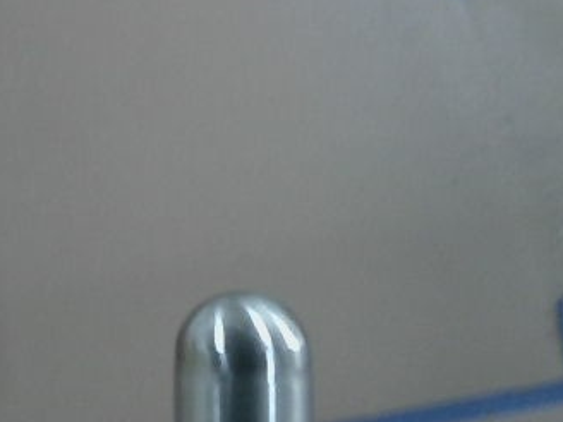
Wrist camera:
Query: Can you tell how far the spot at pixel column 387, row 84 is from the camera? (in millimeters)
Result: It's about 399 mm away.
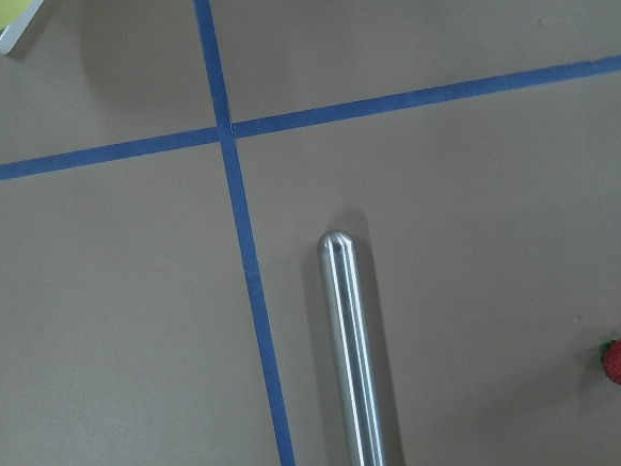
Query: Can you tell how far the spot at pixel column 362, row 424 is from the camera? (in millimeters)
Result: It's about 317 mm away.
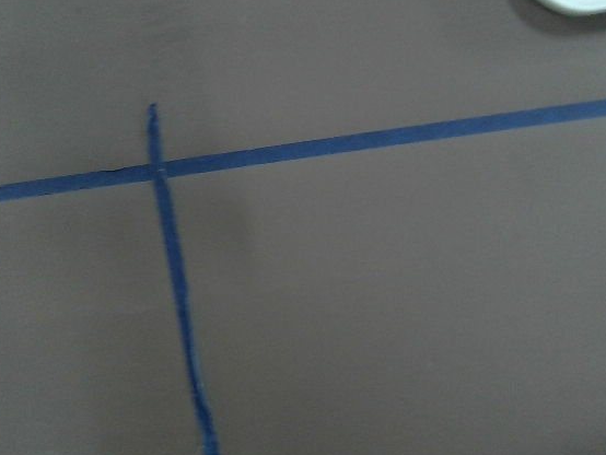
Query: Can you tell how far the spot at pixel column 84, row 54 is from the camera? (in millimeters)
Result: It's about 301 mm away.
